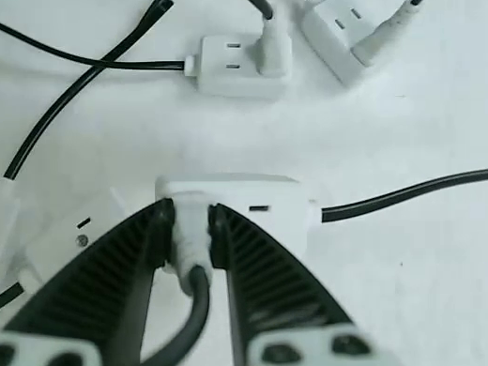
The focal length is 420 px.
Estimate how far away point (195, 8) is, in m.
0.254
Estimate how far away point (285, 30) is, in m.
0.252
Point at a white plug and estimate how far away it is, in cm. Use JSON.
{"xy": [238, 65], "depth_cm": 22.1}
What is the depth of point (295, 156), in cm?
23.0
